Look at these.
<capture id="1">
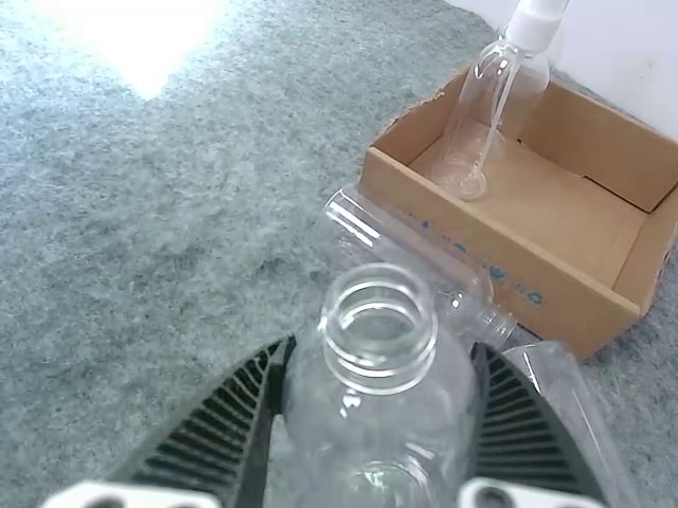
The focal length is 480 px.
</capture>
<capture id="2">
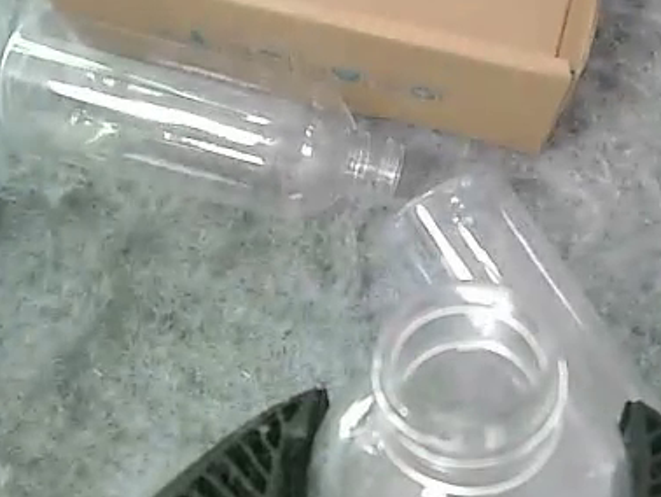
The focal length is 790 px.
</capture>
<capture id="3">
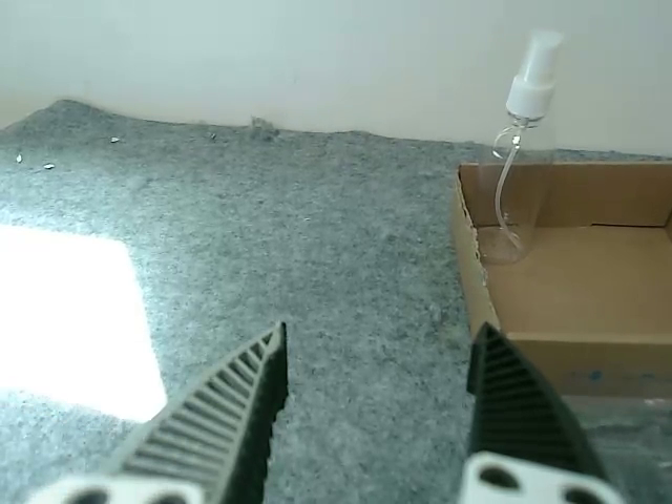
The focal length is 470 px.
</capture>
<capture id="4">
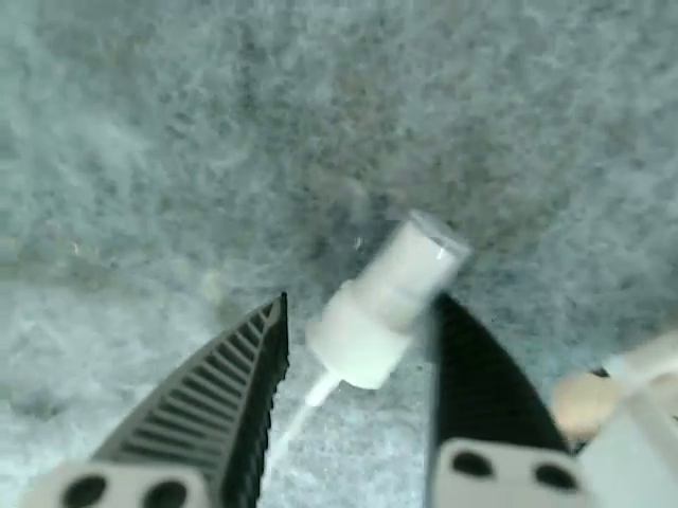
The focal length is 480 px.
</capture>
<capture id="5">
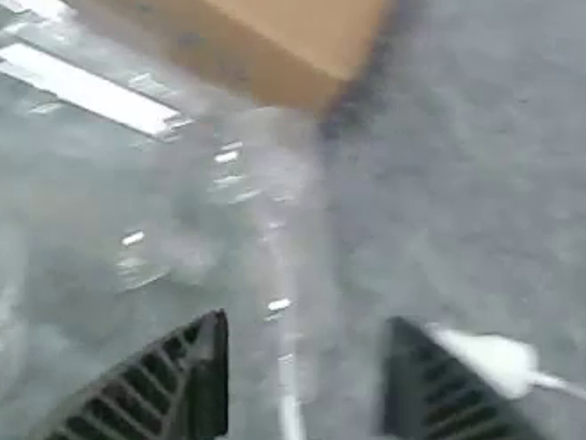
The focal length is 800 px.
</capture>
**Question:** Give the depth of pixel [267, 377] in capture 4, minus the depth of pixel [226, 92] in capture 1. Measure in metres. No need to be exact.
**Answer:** -0.25 m.

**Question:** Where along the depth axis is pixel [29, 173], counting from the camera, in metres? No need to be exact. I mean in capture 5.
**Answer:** Approx. 0.31 m.

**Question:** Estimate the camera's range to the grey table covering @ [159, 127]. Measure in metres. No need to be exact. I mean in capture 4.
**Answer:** Approx. 0.12 m.

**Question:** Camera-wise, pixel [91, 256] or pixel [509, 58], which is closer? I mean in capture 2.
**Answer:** Pixel [509, 58].

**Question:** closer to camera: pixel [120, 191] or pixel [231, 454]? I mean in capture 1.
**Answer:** Pixel [231, 454].

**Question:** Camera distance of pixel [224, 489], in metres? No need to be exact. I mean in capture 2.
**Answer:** Approx. 0.11 m.

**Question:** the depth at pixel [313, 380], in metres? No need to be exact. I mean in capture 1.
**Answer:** Approx. 0.11 m.

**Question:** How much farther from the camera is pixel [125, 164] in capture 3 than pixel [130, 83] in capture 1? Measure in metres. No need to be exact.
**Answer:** 0.20 m.

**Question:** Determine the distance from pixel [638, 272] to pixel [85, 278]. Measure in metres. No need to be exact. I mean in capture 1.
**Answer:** Approx. 0.30 m.

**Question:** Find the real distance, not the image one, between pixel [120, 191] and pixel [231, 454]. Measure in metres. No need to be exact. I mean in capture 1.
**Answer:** Approx. 0.24 m.

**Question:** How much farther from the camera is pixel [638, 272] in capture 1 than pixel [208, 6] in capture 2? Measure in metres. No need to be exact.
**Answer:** 0.05 m.

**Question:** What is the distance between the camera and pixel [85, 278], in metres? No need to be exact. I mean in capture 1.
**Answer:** Approx. 0.25 m.

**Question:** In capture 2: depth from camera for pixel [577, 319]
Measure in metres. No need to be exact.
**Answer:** Approx. 0.24 m.

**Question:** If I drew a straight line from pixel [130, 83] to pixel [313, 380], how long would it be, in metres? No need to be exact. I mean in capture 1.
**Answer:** Approx. 0.32 m.

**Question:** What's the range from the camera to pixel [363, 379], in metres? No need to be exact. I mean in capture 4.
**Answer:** Approx. 0.12 m.

